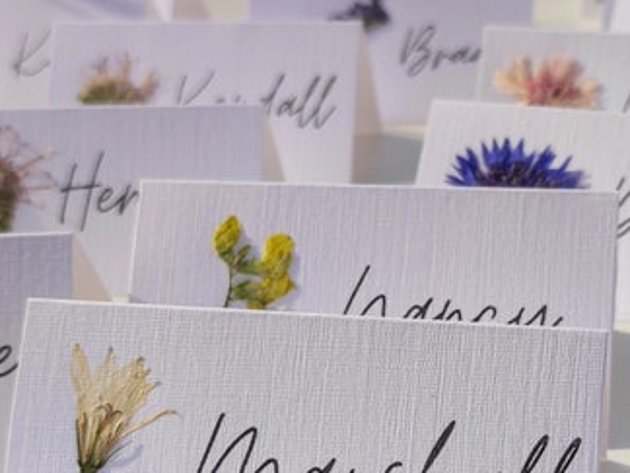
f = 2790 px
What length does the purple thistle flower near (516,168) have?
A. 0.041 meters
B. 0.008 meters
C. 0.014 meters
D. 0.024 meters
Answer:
D
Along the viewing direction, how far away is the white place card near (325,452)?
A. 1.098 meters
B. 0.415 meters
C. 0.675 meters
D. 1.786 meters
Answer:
B
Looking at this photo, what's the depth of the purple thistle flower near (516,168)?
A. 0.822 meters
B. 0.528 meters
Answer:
B
